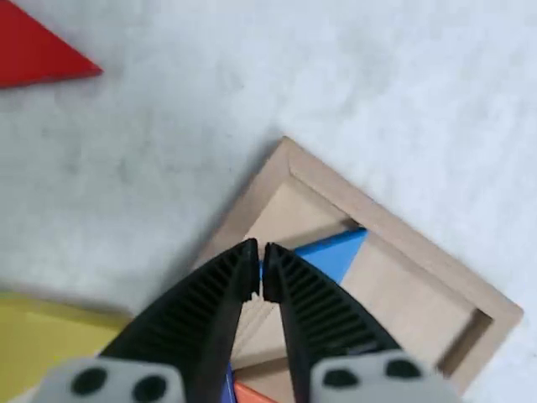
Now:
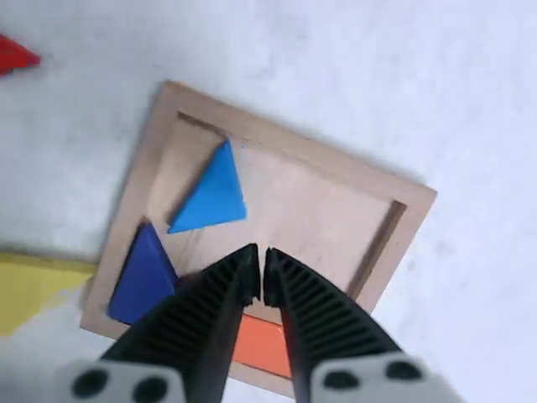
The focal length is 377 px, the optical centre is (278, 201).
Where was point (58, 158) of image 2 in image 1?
[103, 186]
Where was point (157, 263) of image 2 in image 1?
hidden
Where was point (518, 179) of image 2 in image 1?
out of view
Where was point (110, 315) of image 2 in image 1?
hidden
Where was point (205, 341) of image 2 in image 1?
on the gripper
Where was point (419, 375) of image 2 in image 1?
on the gripper
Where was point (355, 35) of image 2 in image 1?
[435, 81]
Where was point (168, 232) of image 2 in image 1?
hidden
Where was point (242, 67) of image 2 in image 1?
[318, 103]
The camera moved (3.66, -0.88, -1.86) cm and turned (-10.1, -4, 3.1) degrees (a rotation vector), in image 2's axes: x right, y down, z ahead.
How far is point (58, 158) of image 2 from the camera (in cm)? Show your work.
Match in image 1: (103, 186)
Lens distortion: small
With the camera's turn undone = (103, 186) rotated by (10.1, 4, -3.1) degrees = (129, 129)
Disparity in x = 129 − 58 = 71 px
Pixels from centre = 129 − 278 = -149 px
Depth = (focal length × move right − pixels from centre × move ahead) / disparity = (377 × 3.66 − (-149) × (-1.86)) / 71 = (1379.82 − 277.14) / 71 = 1102.68 / 71 = 15.5 cm
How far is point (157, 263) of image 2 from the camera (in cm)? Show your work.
Match in image 1: hidden, so can't triangulate
Depth by eye ≈ 16.3 cm
